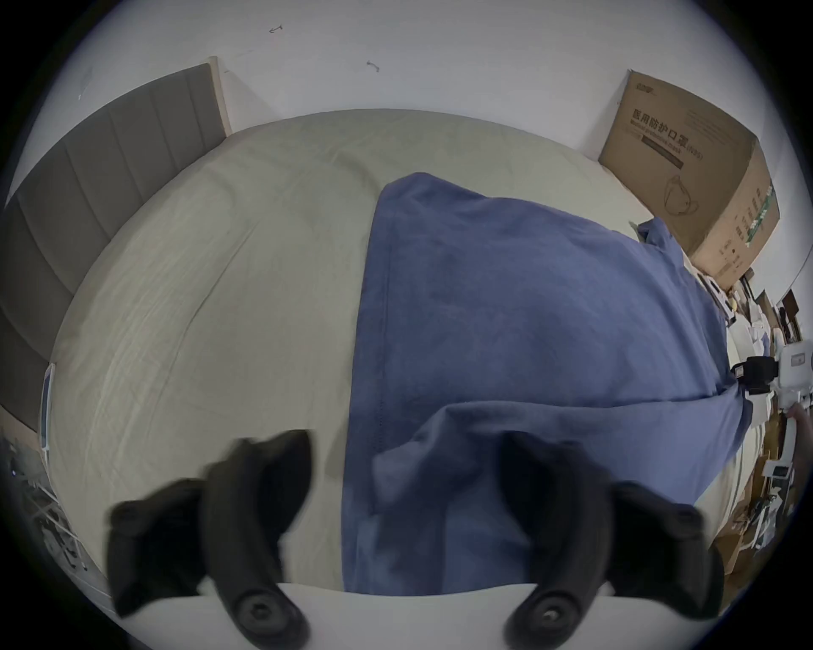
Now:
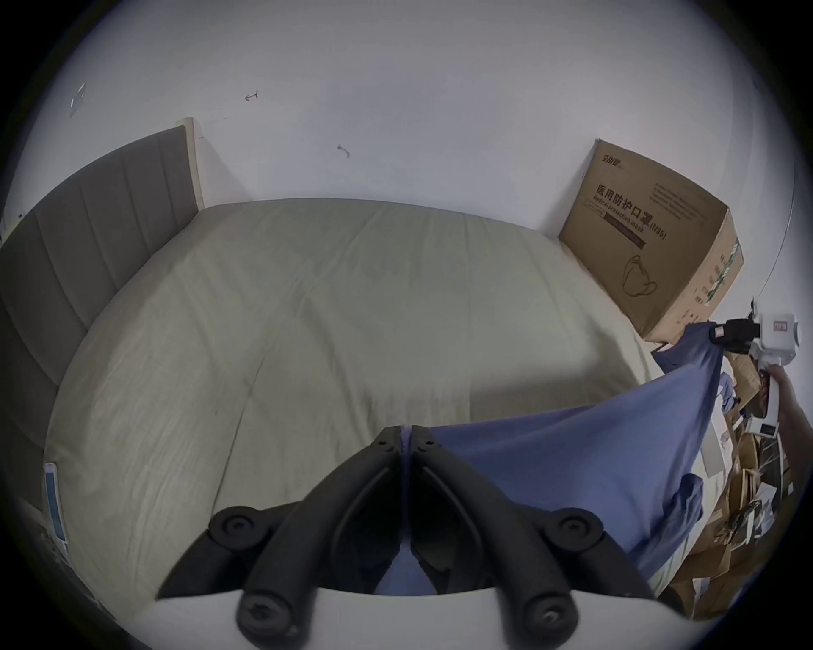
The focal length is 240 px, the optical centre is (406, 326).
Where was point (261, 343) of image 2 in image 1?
[287, 180]
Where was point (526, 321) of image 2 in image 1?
[571, 192]
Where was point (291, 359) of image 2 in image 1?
[318, 185]
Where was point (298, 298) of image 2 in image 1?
[329, 154]
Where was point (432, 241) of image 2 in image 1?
[468, 131]
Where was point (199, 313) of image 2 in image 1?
[225, 180]
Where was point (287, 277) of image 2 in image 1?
[318, 146]
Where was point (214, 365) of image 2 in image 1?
[233, 203]
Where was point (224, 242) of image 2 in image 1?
[254, 142]
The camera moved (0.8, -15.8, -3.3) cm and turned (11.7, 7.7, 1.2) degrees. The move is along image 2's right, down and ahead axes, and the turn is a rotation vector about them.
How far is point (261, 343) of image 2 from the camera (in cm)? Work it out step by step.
Match in image 1: (287, 180)
Lens distortion: too large to triangulate
Depth by eye ≈ 29.6 cm
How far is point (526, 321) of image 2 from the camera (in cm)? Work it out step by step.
Match in image 1: (571, 192)
Lens distortion: too large to triangulate
Depth by eye ≈ 42.0 cm
